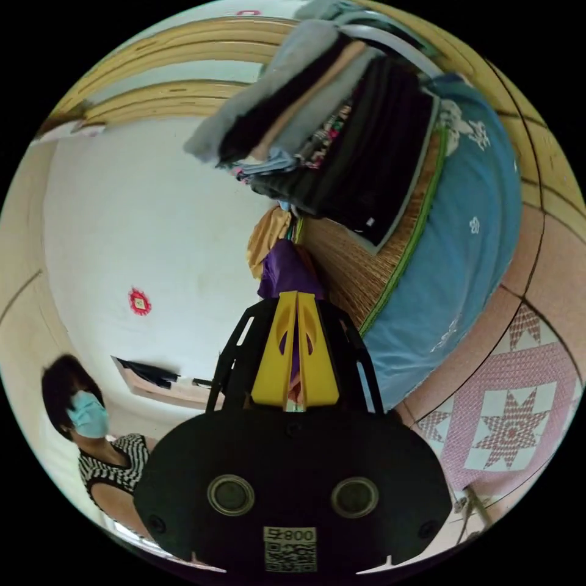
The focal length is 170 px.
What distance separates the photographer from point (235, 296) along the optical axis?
1.66 metres

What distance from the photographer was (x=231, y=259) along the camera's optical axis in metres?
1.41

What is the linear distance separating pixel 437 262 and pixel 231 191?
1.34 metres

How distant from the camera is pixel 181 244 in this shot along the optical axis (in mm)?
1201

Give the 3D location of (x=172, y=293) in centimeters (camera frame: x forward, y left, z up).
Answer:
(142.5, 120.6, 4.9)

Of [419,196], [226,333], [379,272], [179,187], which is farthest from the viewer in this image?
[226,333]

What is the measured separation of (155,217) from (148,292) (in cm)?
75.1

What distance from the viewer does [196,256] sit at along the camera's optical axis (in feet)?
4.26

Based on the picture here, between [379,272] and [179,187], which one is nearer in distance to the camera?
[379,272]

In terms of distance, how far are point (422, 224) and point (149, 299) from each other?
204.4 cm

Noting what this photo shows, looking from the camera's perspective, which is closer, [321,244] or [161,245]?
[321,244]

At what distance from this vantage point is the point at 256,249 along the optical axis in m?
1.00

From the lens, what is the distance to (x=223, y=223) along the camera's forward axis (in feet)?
3.94

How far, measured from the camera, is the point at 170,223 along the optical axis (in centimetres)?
106.6

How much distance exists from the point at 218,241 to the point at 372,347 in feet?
4.57

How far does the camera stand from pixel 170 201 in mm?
970

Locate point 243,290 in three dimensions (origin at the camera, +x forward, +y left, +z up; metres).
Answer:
(1.640, 0.523, 0.079)

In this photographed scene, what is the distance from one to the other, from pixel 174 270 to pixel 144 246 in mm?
353

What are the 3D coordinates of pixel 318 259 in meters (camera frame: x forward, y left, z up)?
(0.469, -0.062, 0.109)

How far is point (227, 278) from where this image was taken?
150.9cm

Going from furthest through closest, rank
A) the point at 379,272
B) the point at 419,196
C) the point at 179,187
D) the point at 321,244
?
the point at 179,187, the point at 321,244, the point at 379,272, the point at 419,196

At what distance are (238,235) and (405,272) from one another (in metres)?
1.35

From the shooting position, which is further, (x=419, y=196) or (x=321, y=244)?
(x=321, y=244)
